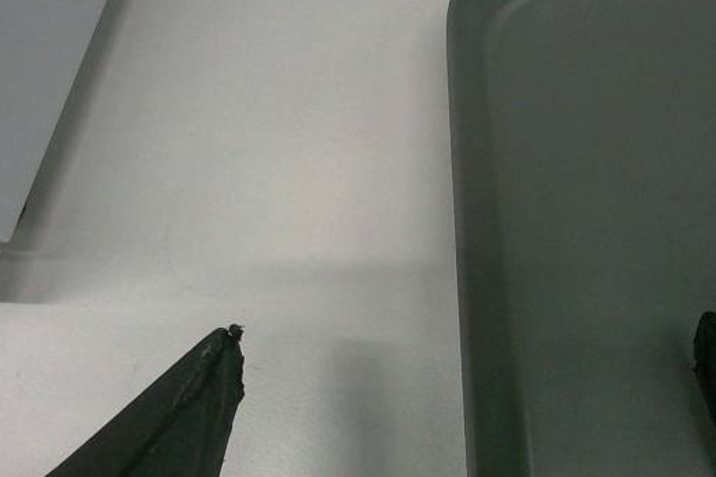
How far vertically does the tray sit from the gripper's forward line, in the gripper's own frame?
3.1 cm up
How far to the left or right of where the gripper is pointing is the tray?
5.5 cm right
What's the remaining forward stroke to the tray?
8.0 cm
